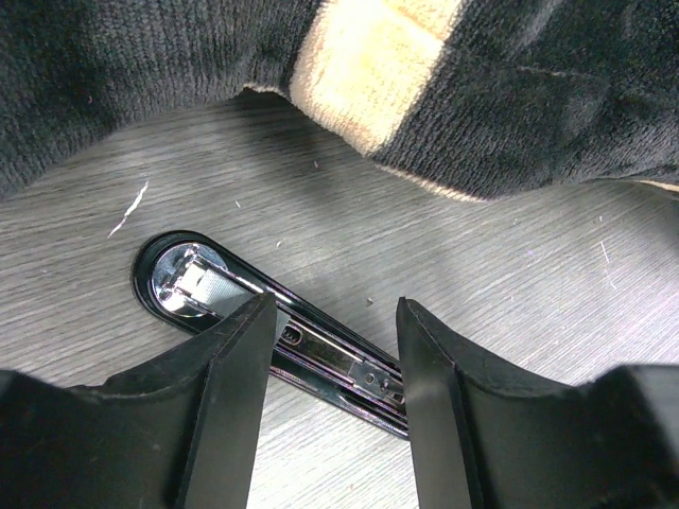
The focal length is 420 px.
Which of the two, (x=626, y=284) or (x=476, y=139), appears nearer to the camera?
(x=476, y=139)

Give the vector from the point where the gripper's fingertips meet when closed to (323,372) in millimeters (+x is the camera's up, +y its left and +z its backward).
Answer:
(-36, 5, -39)

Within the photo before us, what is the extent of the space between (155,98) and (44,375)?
109 mm

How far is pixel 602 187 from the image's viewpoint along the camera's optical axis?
307 mm

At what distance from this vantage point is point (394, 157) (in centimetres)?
11.5

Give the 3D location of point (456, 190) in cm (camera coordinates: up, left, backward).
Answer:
(1.9, -3.4, -12.0)

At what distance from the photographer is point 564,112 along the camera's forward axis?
0.115 m

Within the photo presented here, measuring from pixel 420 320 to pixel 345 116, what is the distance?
0.196 feet

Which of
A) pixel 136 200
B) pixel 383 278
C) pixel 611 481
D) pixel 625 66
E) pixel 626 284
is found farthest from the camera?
pixel 626 284

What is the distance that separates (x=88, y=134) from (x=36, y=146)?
1.1 cm

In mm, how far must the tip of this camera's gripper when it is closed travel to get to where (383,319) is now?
67

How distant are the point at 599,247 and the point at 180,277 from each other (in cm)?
28.8

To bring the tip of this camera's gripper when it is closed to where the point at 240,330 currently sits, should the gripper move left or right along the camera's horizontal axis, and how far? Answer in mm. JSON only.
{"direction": "left", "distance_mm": 23}

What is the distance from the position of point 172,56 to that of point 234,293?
101mm

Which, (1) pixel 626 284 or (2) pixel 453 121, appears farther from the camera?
(1) pixel 626 284

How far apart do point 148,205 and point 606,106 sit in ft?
0.532

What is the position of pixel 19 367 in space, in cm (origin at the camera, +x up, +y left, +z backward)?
(-3.8, 10.9, -14.0)

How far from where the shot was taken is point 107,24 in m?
0.080

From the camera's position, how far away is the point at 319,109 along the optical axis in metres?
0.115

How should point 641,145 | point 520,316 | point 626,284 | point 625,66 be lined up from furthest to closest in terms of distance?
1. point 626,284
2. point 520,316
3. point 641,145
4. point 625,66

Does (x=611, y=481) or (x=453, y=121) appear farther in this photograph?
(x=453, y=121)

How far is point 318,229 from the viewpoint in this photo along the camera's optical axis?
19.6 centimetres

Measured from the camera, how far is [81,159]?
15.2cm

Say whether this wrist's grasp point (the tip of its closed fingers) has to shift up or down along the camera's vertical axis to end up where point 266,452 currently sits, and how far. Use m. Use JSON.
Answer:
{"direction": "down", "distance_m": 0.068}

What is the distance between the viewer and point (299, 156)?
19.4 centimetres

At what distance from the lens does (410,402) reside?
0.117 metres

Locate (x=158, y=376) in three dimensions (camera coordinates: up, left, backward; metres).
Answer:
(-0.022, 0.033, -0.074)
